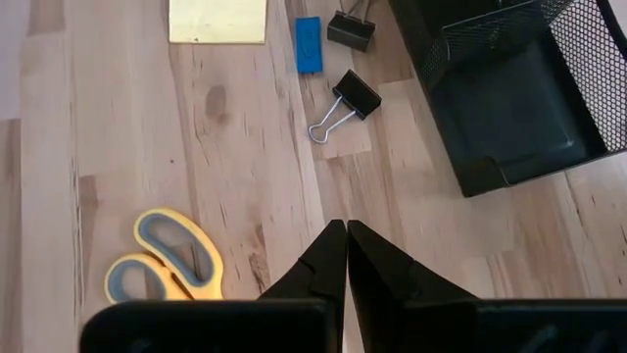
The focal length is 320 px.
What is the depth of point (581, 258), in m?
0.212
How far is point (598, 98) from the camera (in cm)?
21.7
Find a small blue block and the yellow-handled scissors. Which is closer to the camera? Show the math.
Small blue block: at (309, 44), depth ~ 24.1 cm
Yellow-handled scissors: at (168, 260), depth ~ 21.8 cm
Comparison: 21.8 < 24.1
Answer: yellow-handled scissors
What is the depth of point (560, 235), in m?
0.215
